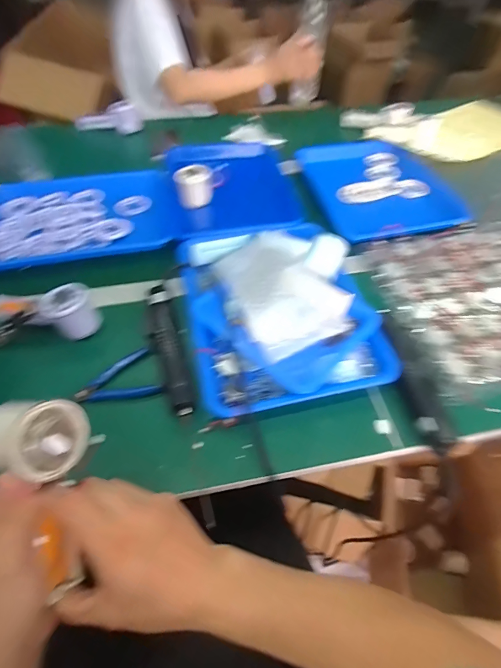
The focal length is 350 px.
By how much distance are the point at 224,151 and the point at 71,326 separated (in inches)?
22.17

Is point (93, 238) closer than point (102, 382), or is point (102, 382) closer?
point (102, 382)

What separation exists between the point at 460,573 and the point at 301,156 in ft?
3.65

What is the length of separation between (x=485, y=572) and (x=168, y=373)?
94.6 centimetres

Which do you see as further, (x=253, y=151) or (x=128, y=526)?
(x=253, y=151)

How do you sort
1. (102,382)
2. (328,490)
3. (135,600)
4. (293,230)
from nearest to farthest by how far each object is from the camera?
(135,600)
(102,382)
(293,230)
(328,490)

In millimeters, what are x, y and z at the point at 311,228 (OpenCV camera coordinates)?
(109, -189, 632)

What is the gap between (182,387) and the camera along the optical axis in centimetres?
44.1

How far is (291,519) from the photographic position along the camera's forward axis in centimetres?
73.9

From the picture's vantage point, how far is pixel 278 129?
35.53 inches

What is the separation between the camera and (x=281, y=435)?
436mm

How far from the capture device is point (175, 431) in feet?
1.41

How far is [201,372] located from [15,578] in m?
0.27

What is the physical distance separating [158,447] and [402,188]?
2.244 ft

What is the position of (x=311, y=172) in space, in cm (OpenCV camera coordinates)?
(13.3, -35.6, 77.6)

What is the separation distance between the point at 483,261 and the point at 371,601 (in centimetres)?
53.7

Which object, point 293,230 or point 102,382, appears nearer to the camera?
point 102,382

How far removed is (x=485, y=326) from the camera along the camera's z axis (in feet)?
1.61

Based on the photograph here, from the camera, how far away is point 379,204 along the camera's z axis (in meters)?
0.71

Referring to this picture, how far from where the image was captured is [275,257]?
541 millimetres

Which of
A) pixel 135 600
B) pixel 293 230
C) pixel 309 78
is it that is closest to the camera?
pixel 135 600

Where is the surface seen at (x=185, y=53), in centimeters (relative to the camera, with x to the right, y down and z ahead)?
(-19.4, -84.3, 106.0)

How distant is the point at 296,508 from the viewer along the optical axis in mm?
737
